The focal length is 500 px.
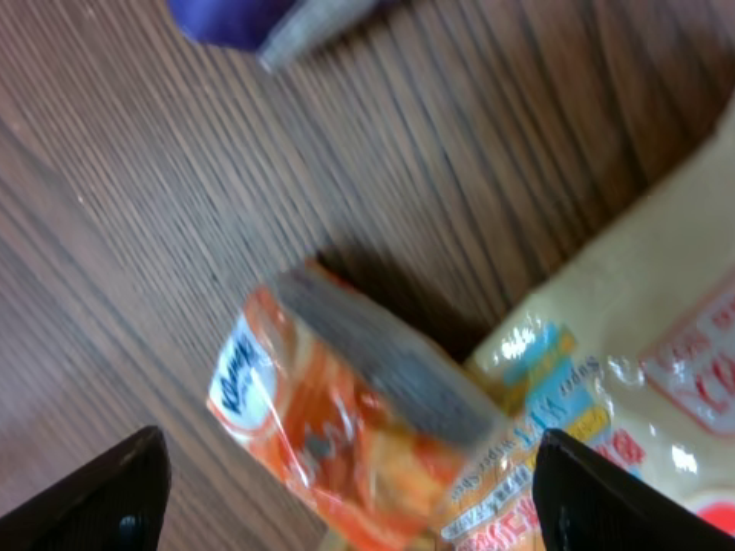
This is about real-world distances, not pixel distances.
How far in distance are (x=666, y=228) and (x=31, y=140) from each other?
0.645 ft

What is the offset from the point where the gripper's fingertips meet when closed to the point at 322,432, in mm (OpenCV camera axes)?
(-8, 6, 32)

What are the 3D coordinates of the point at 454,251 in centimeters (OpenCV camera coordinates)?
(2.4, -0.7, 13.8)

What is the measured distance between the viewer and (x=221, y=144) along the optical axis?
0.15m

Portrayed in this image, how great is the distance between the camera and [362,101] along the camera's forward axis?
0.13m

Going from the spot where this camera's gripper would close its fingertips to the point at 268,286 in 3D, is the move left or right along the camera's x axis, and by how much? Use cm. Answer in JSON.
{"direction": "left", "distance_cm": 2.3}

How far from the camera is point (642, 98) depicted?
0.379ft

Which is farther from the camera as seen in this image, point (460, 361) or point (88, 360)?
point (88, 360)

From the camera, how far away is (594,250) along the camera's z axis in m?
0.13

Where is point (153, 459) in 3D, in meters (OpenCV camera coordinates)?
(-0.038, 0.033, 0.087)

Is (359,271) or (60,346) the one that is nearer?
(359,271)

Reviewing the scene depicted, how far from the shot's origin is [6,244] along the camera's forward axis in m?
0.18

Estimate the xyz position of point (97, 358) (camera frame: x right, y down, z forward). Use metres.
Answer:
(-0.105, 0.032, 0.188)

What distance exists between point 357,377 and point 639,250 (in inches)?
3.03

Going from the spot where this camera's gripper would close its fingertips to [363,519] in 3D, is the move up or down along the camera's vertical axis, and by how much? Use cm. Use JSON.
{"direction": "down", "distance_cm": 2.9}

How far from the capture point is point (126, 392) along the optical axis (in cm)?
18.9

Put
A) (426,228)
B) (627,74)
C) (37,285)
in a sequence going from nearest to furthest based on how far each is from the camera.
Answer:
(627,74)
(426,228)
(37,285)

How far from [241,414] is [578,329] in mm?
92

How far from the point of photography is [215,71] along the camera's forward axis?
14.0 cm

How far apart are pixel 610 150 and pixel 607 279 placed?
3.2cm

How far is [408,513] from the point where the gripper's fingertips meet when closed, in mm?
43

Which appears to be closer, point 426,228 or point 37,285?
point 426,228

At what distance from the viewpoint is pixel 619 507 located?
0.221 feet

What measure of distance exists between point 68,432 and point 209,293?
0.344 ft

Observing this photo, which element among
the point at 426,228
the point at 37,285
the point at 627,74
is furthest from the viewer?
the point at 37,285

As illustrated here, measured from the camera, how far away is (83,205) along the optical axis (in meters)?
0.17

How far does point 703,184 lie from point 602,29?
0.141ft
